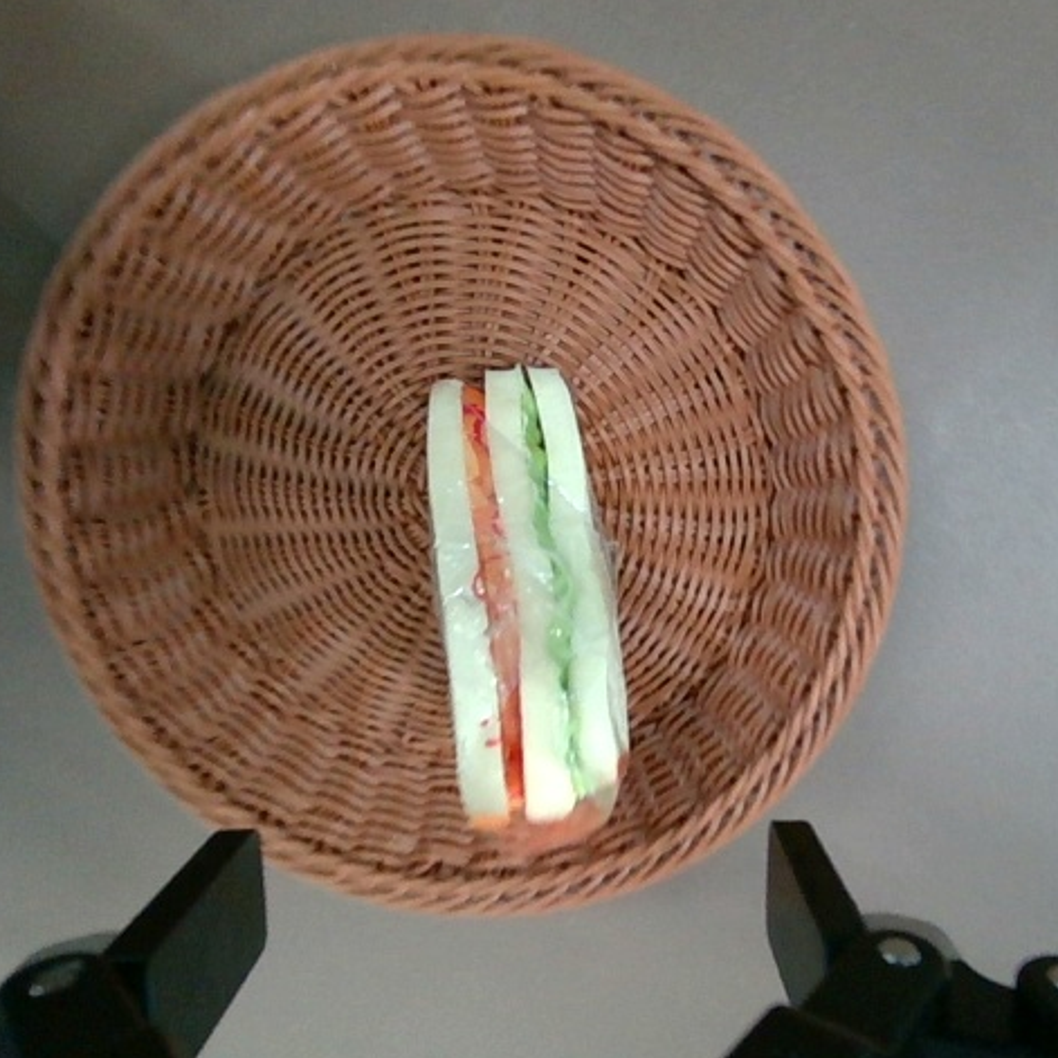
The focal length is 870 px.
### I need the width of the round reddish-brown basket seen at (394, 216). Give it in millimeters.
about 287 mm

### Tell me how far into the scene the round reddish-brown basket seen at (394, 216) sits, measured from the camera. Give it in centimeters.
about 30.2 cm

